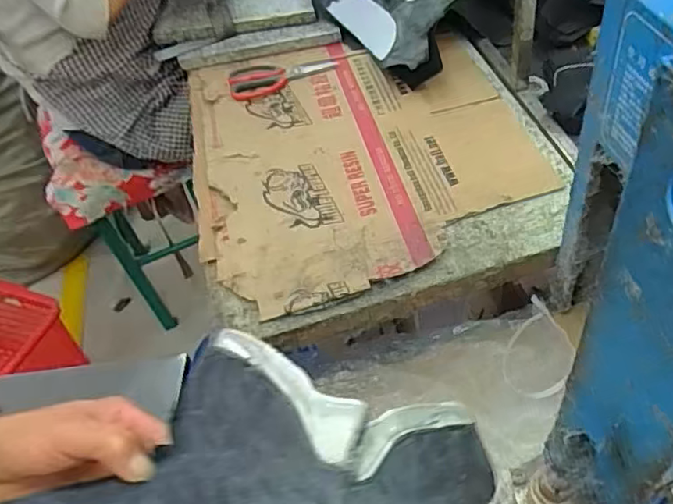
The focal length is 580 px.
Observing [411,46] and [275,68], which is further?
[275,68]

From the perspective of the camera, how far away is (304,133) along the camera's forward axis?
95.0 centimetres

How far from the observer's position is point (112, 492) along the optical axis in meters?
0.371

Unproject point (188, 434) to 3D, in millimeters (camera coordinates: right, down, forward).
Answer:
(-86, 113, 397)

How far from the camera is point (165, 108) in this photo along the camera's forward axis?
1.219 m

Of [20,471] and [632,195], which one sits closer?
[632,195]

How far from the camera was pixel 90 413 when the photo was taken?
0.392m

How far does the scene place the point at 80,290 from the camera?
1.787 m

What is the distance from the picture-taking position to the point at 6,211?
171.2 centimetres

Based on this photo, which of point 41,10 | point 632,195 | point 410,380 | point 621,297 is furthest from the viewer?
point 41,10

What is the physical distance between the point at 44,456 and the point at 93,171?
1053 mm

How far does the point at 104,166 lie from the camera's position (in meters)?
1.328

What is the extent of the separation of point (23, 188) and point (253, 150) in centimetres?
99.7

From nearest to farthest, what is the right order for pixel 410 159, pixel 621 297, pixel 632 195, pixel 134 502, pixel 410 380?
1. pixel 632 195
2. pixel 621 297
3. pixel 134 502
4. pixel 410 380
5. pixel 410 159

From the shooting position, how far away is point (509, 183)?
0.783 m

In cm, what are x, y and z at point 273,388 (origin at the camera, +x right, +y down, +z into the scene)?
(-4.1, 10.2, 45.8)

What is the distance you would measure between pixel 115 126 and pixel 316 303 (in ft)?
2.293

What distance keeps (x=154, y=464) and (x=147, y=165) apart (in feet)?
3.319

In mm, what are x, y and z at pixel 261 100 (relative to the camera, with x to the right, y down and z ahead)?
(-112, -254, 1016)

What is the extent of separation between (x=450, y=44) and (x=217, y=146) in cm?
44.5

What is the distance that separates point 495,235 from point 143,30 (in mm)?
798

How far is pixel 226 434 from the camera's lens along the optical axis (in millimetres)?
406
